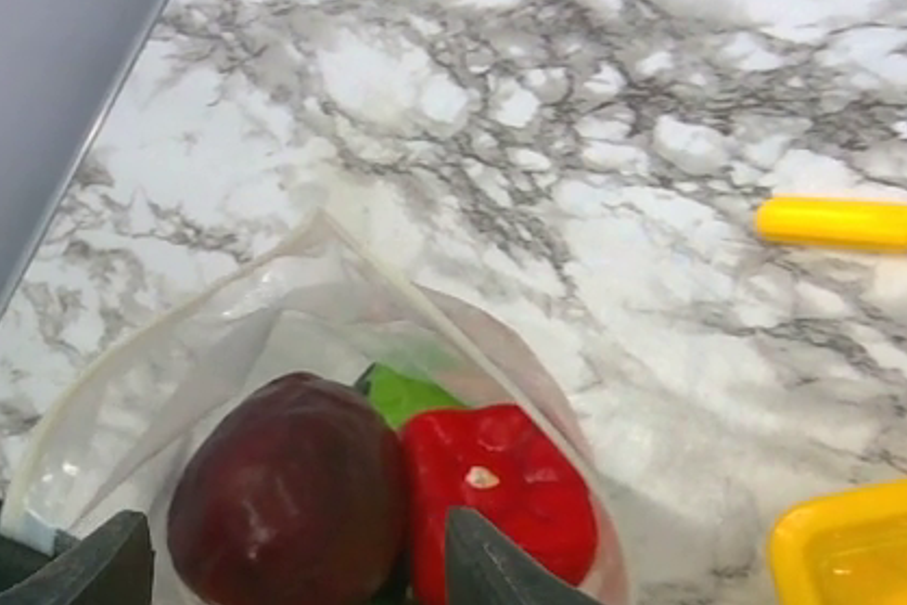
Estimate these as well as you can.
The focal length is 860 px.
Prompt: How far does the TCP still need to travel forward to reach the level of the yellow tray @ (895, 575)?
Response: 0.076 meters

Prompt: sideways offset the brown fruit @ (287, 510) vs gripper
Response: 0.006 meters to the left

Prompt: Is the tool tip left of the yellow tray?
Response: Yes

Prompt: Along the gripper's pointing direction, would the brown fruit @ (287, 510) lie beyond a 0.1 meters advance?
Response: No

